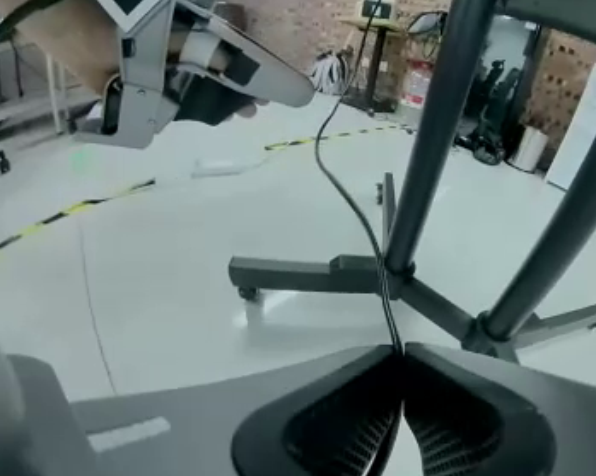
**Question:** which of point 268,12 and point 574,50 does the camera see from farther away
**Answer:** point 268,12

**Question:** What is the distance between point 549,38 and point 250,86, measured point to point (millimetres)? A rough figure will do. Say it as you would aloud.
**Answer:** two thousand two hundred eleven millimetres

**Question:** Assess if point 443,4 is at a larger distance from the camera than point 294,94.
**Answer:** yes

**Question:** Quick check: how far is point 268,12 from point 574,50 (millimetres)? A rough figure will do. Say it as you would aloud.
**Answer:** three thousand nine hundred six millimetres

